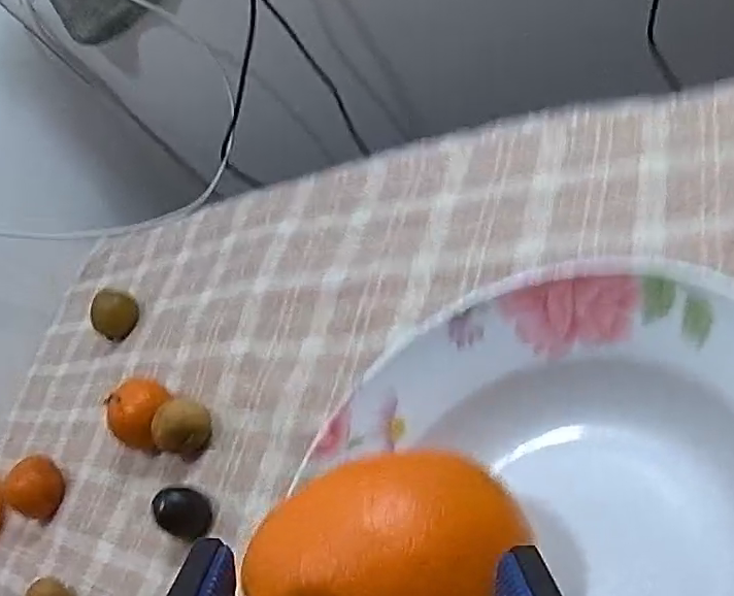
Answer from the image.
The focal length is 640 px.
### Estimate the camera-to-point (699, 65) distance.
14.8 inches

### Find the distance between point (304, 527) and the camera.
5.4 inches

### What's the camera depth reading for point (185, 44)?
19.5 inches

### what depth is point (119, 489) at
12.2 inches

